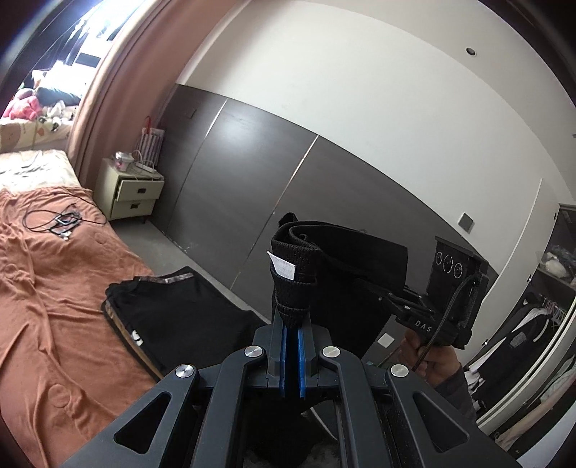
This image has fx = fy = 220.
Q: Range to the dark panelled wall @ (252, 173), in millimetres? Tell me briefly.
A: The range from the camera to the dark panelled wall @ (252, 173) is 1303 mm.
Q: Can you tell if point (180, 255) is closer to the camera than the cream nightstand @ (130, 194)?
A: No.
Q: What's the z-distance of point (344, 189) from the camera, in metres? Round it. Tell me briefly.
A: Measured from the camera, point (344, 189) is 1.19 m away.
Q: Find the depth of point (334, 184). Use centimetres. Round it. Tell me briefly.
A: The range from the camera to point (334, 184) is 120 cm.
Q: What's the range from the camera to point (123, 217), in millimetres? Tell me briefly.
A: Point (123, 217) sits 1277 mm from the camera.
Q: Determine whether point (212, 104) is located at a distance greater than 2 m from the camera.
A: No.
